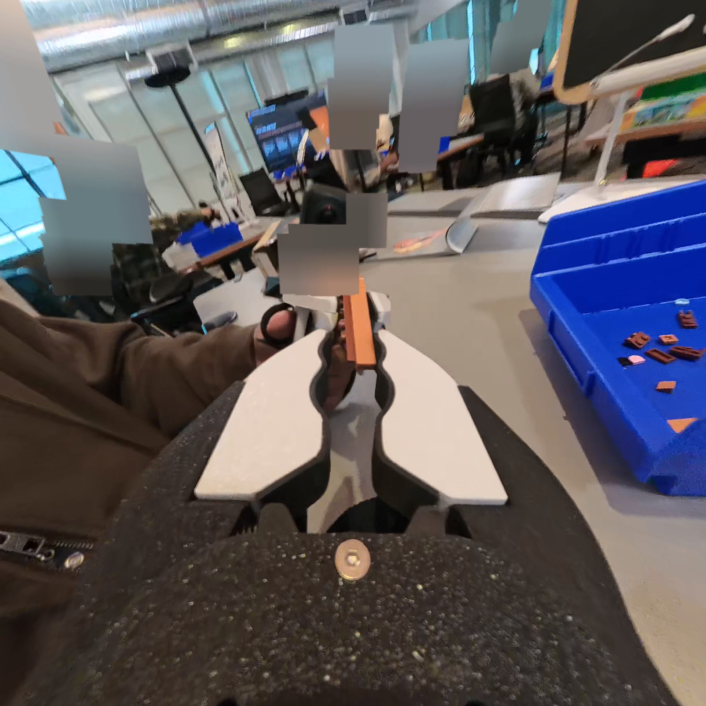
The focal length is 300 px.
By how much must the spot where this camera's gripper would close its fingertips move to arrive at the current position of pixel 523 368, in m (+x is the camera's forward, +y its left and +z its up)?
(0.126, -0.156, -0.023)

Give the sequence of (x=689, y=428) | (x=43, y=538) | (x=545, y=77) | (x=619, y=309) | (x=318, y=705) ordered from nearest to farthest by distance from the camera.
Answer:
(x=318, y=705)
(x=689, y=428)
(x=43, y=538)
(x=619, y=309)
(x=545, y=77)

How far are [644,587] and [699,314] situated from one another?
0.241 metres

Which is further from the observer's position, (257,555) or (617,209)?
(617,209)

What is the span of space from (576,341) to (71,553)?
409 millimetres

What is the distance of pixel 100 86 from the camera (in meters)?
4.561

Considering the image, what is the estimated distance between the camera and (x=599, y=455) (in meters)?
0.194

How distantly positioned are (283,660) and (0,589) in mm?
298

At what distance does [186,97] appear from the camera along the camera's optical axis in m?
4.986

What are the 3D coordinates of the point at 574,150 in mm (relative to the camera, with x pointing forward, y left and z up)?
(3885, -2905, 2659)

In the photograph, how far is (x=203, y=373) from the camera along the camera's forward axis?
32.6 cm

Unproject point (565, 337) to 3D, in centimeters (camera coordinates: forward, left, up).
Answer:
(22.6, -16.2, 1.2)

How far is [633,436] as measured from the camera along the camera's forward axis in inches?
6.03

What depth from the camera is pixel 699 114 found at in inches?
45.00

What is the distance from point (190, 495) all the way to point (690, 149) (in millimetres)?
2069

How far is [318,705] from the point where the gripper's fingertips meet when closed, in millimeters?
120

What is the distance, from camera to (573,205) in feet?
1.675

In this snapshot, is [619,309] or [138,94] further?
[138,94]

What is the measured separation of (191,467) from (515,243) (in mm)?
537

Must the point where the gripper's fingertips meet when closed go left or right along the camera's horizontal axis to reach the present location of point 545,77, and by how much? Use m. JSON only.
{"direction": "right", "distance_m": 2.326}

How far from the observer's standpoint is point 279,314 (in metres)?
0.236

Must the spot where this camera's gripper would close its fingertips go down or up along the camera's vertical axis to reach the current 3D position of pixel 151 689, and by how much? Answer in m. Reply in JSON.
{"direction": "down", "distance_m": 0.051}

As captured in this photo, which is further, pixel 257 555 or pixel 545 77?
pixel 545 77

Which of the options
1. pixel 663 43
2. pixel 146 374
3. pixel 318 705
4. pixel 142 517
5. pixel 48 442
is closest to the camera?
pixel 318 705

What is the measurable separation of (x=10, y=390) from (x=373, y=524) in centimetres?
32.1

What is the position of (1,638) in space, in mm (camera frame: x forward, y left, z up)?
(182, 216, -175)

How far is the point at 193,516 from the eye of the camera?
5.9cm
